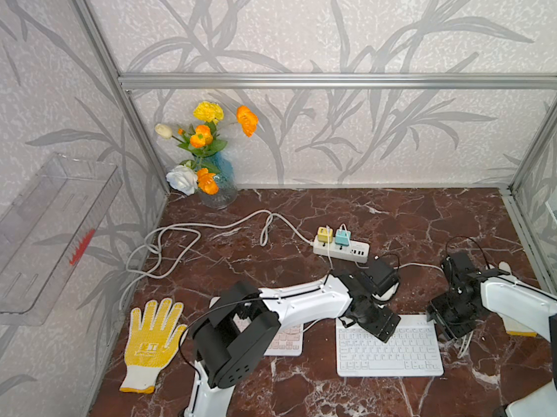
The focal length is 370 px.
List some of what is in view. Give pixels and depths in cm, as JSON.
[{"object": "flower bouquet in vase", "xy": [209, 174], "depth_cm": 89.9}, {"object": "yellow work glove", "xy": [152, 342], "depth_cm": 88.7}]
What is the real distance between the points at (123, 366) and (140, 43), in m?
0.781
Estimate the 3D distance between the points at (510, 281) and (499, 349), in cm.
35.4
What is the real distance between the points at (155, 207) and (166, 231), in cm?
15.7
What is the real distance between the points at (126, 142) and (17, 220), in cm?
41.8
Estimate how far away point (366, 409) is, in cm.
79.7
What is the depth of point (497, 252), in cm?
107.2
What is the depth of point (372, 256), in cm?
106.7
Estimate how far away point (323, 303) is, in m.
0.597
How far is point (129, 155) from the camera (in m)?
1.056
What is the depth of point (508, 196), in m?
1.246
